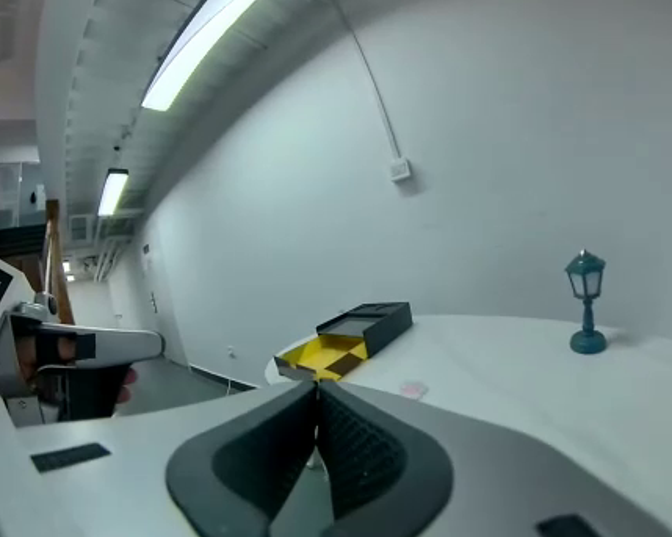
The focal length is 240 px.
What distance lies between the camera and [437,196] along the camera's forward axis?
91.9 cm

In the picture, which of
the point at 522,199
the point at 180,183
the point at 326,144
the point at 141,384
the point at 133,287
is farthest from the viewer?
the point at 133,287

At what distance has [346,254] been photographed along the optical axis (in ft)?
3.914

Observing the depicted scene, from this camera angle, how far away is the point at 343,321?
800mm

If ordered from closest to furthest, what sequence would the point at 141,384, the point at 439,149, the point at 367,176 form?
the point at 439,149, the point at 367,176, the point at 141,384

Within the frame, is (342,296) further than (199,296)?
No

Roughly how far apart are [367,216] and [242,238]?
99.2cm

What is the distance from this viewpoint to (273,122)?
133.0cm

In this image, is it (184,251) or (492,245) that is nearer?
(492,245)

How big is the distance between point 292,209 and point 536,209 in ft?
3.891

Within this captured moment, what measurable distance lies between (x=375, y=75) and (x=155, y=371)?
4210 mm

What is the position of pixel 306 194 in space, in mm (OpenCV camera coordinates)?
(-164, -410, 1273)

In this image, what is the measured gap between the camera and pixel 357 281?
118.2 centimetres

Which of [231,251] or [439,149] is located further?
[231,251]

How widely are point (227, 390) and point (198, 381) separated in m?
0.619

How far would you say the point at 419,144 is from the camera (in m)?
0.918

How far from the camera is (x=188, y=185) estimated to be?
2023 millimetres

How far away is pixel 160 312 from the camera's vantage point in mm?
3057

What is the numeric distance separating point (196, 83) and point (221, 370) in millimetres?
2684

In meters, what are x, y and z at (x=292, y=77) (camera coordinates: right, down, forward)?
(-0.260, -1.179, 1.205)

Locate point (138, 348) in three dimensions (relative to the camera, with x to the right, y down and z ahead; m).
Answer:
(-0.154, 0.064, 0.147)

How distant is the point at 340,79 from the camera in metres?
1.046

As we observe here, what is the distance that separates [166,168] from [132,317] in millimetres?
4240
